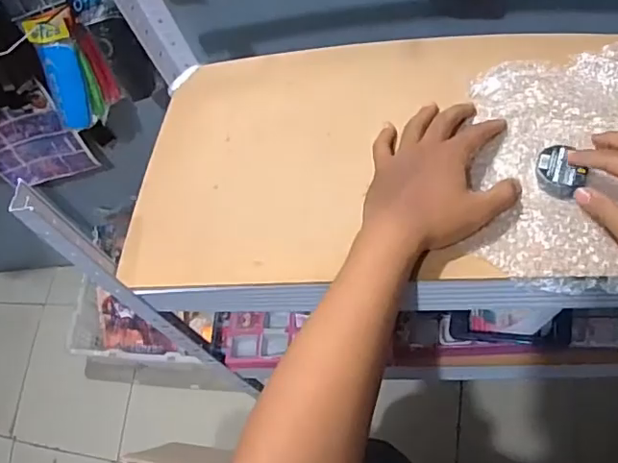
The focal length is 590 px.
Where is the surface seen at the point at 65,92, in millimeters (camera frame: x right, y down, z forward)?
(-424, -241, 939)

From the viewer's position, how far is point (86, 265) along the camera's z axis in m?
0.519

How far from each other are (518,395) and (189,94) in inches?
32.37

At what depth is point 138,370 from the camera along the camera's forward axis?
1.369m

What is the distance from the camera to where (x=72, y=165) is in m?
1.191

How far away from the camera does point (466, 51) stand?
589mm

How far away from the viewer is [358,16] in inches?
31.71

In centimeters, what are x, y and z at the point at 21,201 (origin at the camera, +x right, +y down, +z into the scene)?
(-24.5, -3.1, 46.0)

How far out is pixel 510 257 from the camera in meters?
0.460

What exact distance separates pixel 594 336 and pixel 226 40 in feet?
2.282

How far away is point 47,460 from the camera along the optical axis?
4.505 ft

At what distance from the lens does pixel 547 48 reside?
22.07 inches

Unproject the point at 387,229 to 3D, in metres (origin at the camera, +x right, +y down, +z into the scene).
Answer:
(0.059, -0.002, 0.449)

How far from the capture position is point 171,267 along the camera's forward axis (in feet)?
1.808
